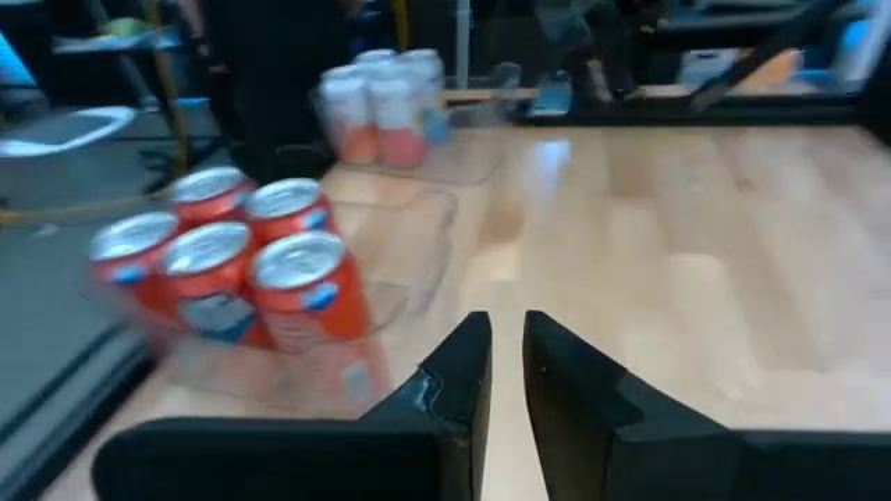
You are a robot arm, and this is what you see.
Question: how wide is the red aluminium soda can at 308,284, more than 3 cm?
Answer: Yes

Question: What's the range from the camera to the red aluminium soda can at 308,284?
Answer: I'd say 256 mm.

